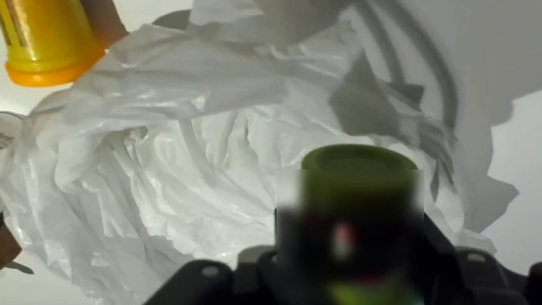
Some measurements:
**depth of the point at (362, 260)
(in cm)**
13.3cm or so.

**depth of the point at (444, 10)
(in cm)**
21.9cm or so.

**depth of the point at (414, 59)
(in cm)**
23.7cm or so.

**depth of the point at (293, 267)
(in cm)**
12.2cm or so.

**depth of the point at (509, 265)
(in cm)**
33.4cm or so.

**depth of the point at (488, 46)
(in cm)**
22.7cm or so.

